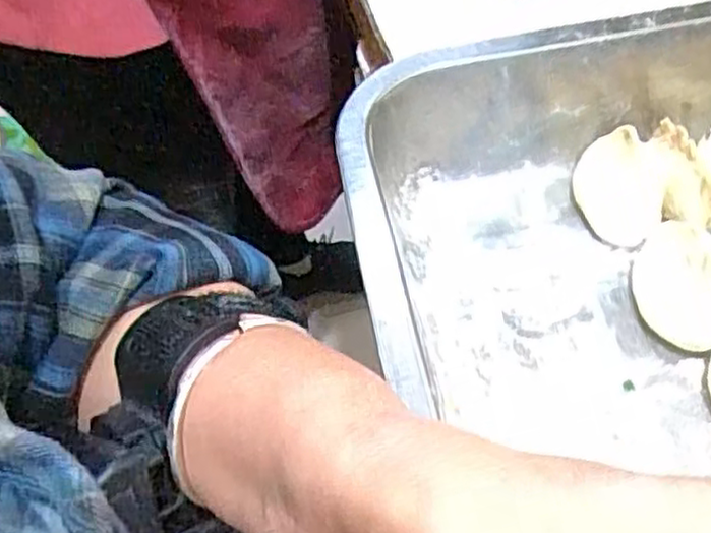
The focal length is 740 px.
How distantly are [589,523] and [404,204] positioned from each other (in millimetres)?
225

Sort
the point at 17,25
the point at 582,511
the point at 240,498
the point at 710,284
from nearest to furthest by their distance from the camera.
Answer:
the point at 582,511, the point at 240,498, the point at 710,284, the point at 17,25

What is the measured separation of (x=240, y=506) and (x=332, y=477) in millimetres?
53

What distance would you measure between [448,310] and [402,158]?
75 millimetres

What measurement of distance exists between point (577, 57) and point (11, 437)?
0.893 ft

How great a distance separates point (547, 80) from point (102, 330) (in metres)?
0.220

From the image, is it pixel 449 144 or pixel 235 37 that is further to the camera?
pixel 235 37

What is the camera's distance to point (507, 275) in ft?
1.097

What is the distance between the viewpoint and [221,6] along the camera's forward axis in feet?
2.034

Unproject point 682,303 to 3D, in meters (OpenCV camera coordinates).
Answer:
(0.138, 0.016, 0.304)

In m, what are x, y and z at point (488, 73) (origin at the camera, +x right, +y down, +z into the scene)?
(0.060, -0.086, 0.328)

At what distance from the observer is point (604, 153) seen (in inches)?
13.78

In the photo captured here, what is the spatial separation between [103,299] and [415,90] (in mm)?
160

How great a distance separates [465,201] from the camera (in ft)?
1.168

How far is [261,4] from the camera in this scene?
0.633 metres

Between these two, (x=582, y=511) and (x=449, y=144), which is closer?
(x=582, y=511)

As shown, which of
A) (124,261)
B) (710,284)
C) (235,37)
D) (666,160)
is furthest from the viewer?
(235,37)

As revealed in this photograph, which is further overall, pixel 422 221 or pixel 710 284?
pixel 422 221

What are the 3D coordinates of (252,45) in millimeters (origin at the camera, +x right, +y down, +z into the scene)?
(-91, -197, 661)

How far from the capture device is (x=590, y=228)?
0.344 m

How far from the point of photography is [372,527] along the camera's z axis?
153 millimetres

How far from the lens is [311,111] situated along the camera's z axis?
0.737m

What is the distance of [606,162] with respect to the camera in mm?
347
